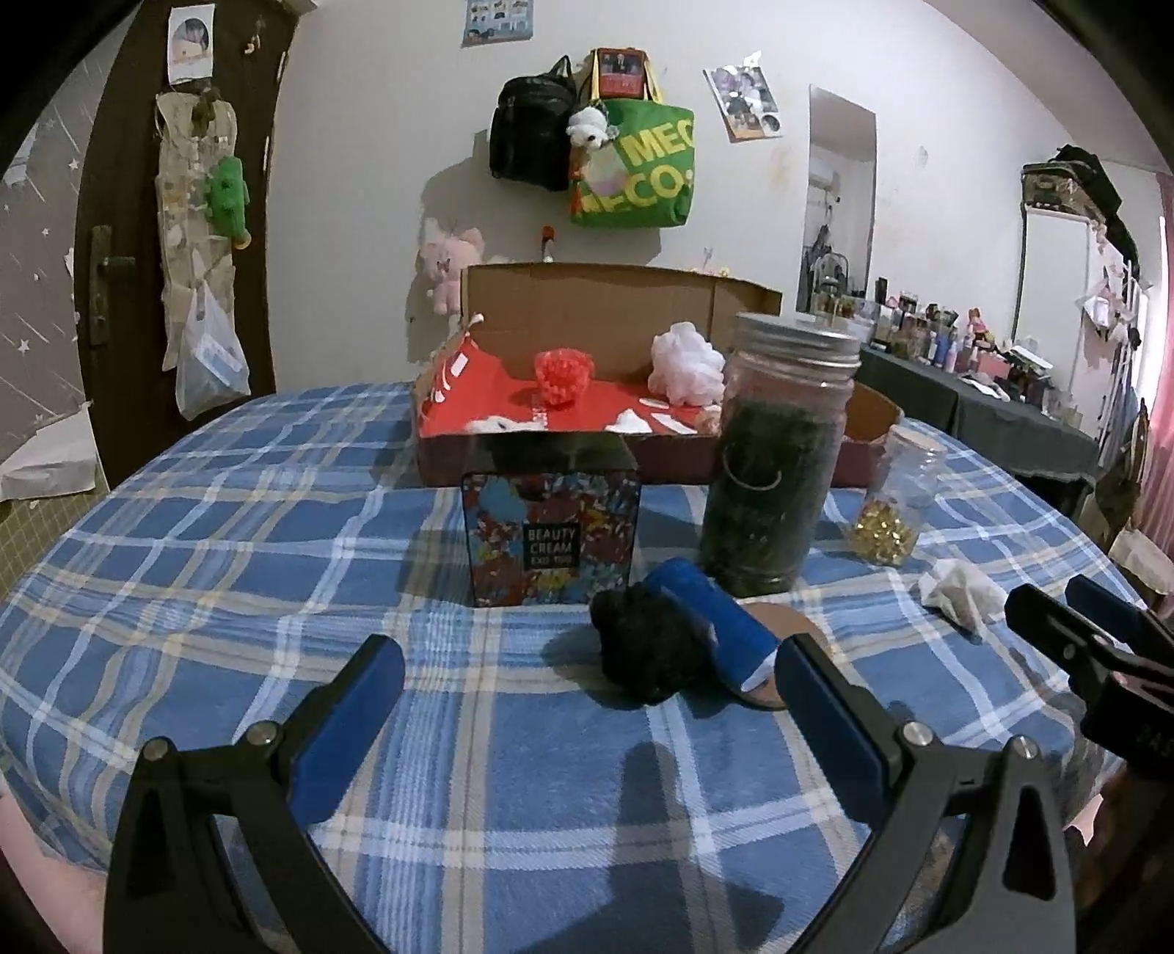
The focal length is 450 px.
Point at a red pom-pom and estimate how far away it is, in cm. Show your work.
Location: (560, 375)
Edges: (536, 383), (593, 373)
Size in the image = √((593 − 536)² + (383 − 373)²) = 58 px
True size ≈ 5.5 cm
Depth = focal length × true size / size in the image = 450 × 5.5 / 58 = 42.7 cm
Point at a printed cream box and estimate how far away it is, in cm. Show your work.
Location: (549, 540)
Edges: (465, 521), (637, 514)
Size in the image = √((637 − 465)² + (521 − 514)²) = 172 px
True size ≈ 6.7 cm
Depth = focal length × true size / size in the image = 450 × 6.7 / 172 = 17.5 cm
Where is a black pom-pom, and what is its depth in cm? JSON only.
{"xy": [646, 650], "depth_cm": 14.1}
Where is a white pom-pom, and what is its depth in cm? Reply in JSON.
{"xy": [687, 364], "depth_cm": 43.1}
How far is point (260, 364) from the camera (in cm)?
112.7
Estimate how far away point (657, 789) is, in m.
0.121
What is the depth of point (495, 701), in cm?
14.8
